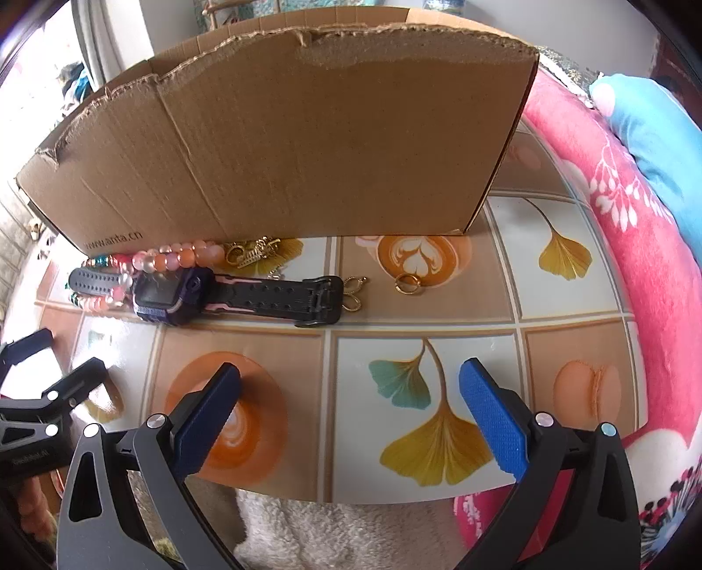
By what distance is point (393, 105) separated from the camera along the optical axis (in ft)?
0.26

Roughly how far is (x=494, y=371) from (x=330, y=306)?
85 millimetres

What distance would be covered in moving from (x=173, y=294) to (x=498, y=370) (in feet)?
0.55

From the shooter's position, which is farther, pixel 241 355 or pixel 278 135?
pixel 241 355

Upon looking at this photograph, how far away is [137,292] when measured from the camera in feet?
0.40

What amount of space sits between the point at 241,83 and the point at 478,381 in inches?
5.45

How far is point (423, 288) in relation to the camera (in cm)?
13.4

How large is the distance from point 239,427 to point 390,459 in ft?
0.22

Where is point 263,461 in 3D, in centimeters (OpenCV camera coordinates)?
(-3.7, 7.6, 9.7)

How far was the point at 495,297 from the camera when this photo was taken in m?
0.13

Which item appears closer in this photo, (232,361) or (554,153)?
(232,361)

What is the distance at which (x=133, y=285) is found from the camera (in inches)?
5.04

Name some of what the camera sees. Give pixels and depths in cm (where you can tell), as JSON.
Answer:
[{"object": "purple watch", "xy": [176, 292], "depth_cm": 12.2}, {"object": "gold butterfly charm", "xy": [350, 292], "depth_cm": 13.4}, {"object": "pink floral blanket", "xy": [636, 246]}, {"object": "gold ring", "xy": [409, 284]}, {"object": "brown cardboard box", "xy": [307, 145], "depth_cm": 9.4}, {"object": "blue pillow", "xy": [658, 132]}]

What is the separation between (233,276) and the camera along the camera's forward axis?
0.14 metres

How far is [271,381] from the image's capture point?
0.12 m

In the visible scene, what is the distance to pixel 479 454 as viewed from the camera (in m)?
0.09

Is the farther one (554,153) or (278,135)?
(554,153)

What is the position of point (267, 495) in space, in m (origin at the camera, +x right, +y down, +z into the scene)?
(-0.035, 0.090, 0.090)
